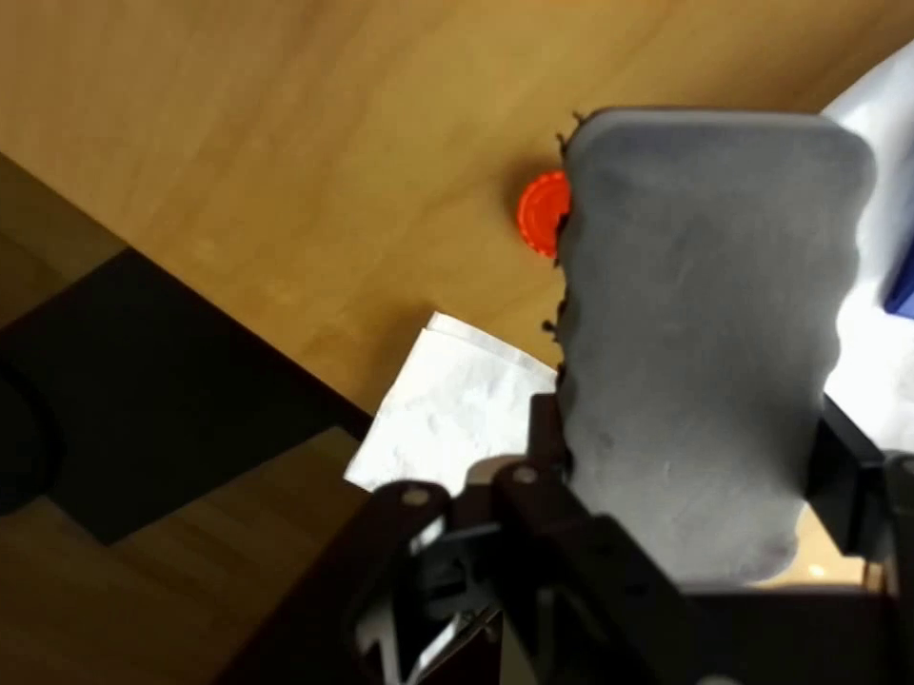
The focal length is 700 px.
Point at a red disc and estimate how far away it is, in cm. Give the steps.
Location: (543, 207)
Edge pixels: (531, 247), (554, 171)
Apparent size = sqrt((554 - 531)**2 + (247 - 171)**2) = 79 px
Physical size ~ 2.9 cm
Distance from the camera = focal length * physical size / apparent size = 700 * 2.9 / 79 = 25.7 cm
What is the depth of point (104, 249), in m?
1.023
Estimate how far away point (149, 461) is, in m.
1.185
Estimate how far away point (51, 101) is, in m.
0.236
